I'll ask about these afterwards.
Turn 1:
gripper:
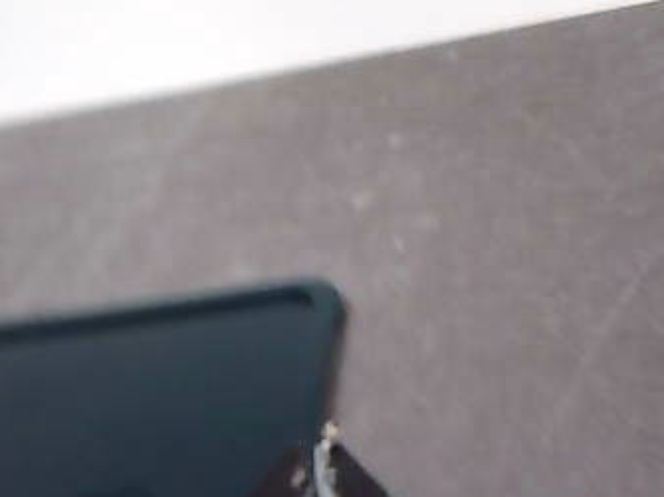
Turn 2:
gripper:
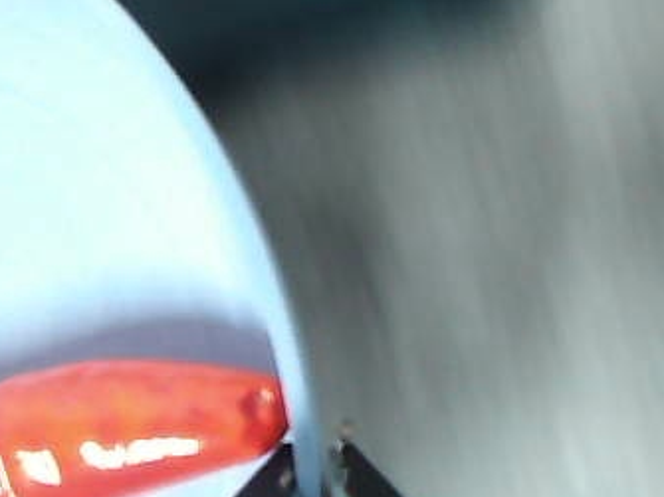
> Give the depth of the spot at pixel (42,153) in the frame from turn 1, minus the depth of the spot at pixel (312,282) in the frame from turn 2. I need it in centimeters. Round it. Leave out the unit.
52
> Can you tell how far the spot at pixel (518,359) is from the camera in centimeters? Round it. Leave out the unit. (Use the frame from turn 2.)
19
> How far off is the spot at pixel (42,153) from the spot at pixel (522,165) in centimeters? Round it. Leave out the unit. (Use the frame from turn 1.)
41
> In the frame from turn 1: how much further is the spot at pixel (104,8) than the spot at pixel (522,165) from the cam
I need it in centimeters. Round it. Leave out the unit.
25
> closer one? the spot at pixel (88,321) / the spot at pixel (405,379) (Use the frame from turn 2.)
spot at pixel (88,321)
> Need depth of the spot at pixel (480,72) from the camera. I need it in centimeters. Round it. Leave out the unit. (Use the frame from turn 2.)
19
